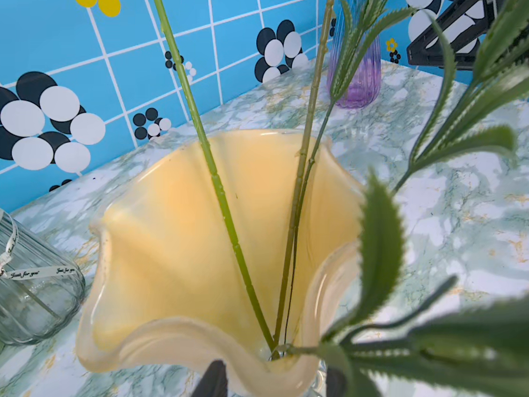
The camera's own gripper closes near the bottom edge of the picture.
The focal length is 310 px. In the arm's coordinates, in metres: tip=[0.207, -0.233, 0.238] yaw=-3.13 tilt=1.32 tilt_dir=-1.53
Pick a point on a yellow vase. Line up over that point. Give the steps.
Yellow vase: pixel (172, 233)
Going straight down, the gripper lands at: (273, 388)
Gap right in the image ≈ -0.063 m
Gap up in the image ≈ 0.092 m
Image right, in the arm's axes = (cos(yaw), sin(yaw)) = (cos(-3.13), sin(-3.13)) = (-1.000, -0.012)
Image up, in the arm's axes = (-sin(yaw), cos(yaw)) = (0.012, -1.000)
Move = gap right · image right + gap up · image up = -0.063 · (-1.000, -0.012) + 0.092 · (0.012, -1.000) = (0.064, -0.091) m
Target = tip + move = (0.207, -0.233) + (0.064, -0.091) = (0.271, -0.324) m
Length of the move = √(0.064² + (-0.091)²) = 0.111 m
Lined up before moving (within 0.02 m)? 0.111 ≥ 0.02, so no
